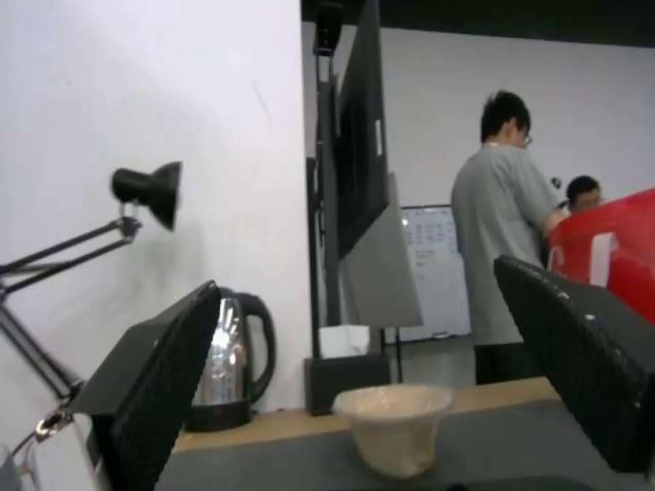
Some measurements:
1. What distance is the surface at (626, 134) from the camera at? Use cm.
364.1cm
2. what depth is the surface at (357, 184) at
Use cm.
102.1cm
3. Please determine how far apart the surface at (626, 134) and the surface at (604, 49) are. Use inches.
31.6in
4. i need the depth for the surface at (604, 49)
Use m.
3.791m
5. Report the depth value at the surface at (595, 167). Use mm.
3522mm
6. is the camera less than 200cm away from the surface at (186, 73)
yes
